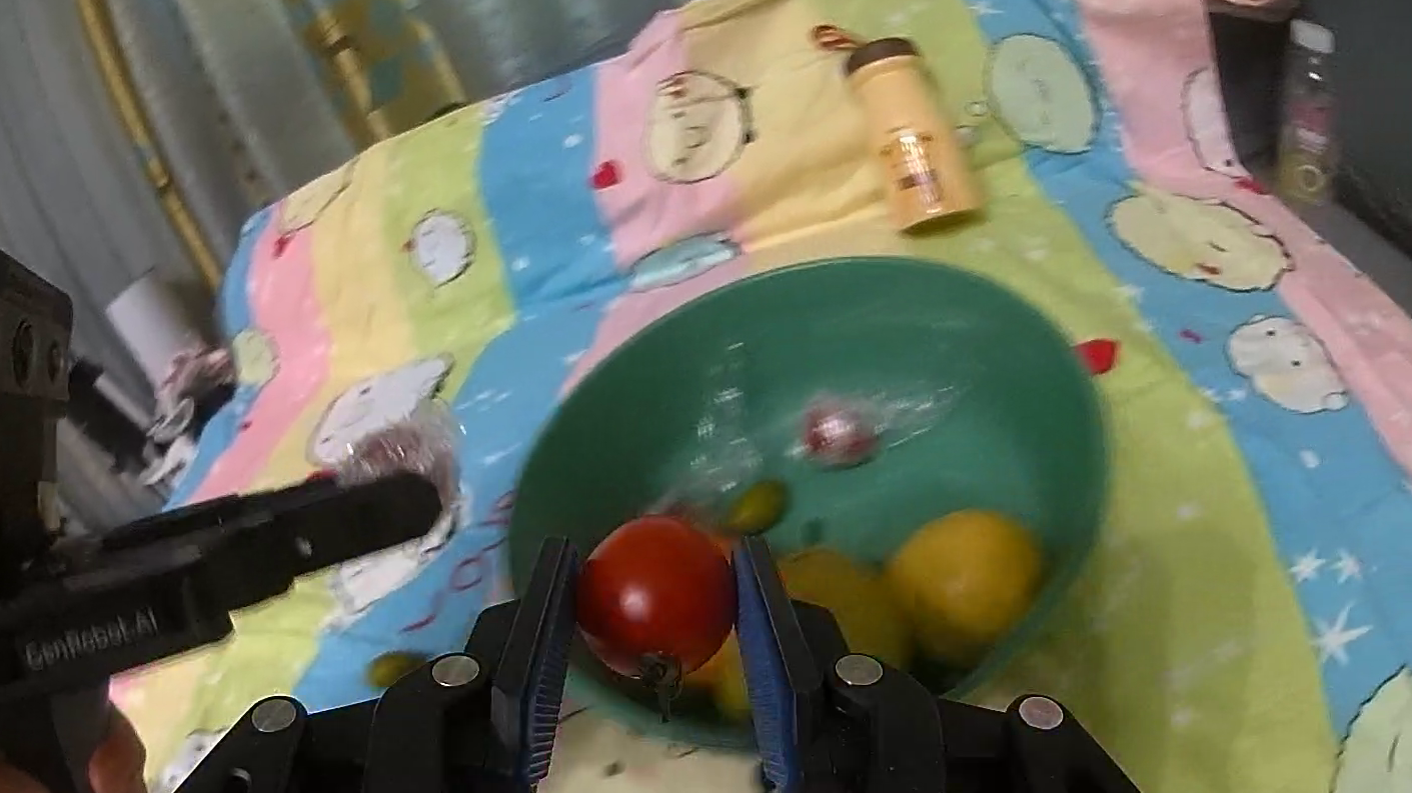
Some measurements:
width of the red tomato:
3.0 cm
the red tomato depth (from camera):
10.6 cm
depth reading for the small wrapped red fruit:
25.6 cm
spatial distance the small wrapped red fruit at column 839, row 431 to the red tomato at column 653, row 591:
17.1 cm
